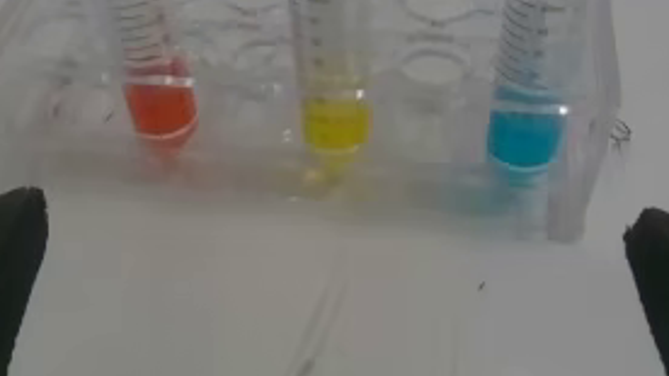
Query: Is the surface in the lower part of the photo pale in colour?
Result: Yes, the surface is pale in colour.
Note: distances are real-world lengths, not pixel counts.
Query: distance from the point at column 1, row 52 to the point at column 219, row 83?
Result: around 11.4 centimeters
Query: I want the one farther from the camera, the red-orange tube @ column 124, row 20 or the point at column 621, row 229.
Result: the point at column 621, row 229
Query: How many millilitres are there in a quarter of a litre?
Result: There are 250 millilitres in a quarter of a litre.
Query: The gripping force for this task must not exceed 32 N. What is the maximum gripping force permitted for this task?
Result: 32 N
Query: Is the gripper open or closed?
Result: The gripper is open.
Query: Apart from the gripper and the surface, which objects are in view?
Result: A clear plastic rack and three tubes of coloured liquid
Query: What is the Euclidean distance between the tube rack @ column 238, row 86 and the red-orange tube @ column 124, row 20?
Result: around 6.2 centimeters
